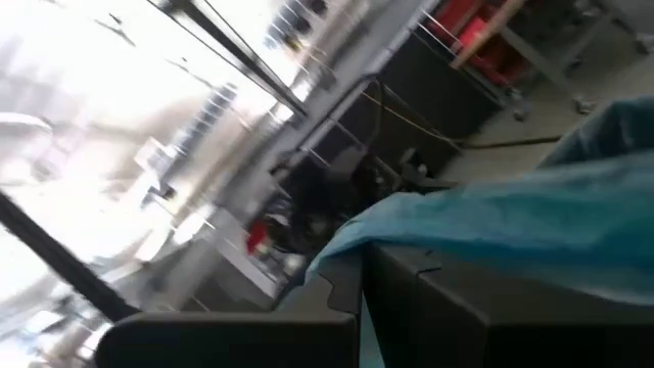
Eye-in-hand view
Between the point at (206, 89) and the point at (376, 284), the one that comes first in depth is the point at (376, 284).
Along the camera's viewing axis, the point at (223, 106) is 422 cm out.
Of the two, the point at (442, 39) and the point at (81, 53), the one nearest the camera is the point at (81, 53).
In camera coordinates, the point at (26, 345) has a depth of 347 cm.
